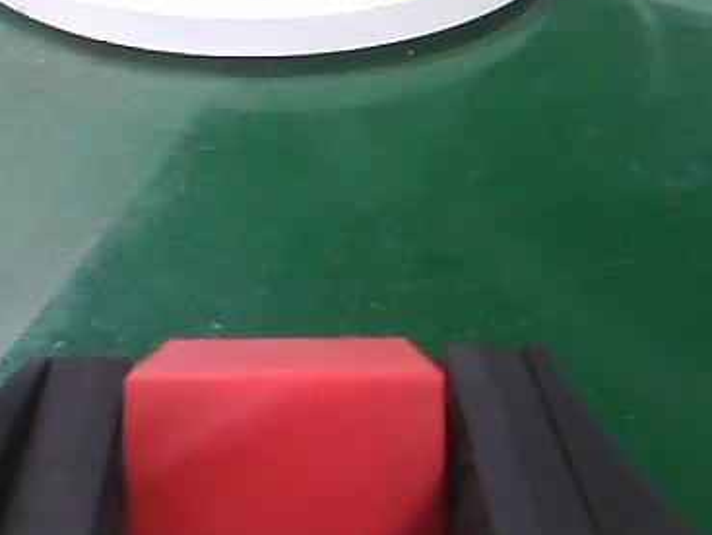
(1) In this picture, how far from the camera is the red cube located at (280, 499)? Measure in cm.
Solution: The camera is 11 centimeters from the red cube located at (280, 499).
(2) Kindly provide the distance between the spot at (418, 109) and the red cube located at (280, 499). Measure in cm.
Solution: About 54 centimeters, straight-line.
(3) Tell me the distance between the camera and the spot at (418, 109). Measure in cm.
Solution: 63 centimeters, roughly.
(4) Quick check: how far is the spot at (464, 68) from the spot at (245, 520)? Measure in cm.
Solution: Straight line: 59 centimeters.
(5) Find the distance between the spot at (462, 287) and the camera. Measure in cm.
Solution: About 51 centimeters.
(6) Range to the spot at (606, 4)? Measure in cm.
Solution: The spot at (606, 4) sits about 74 centimeters away.
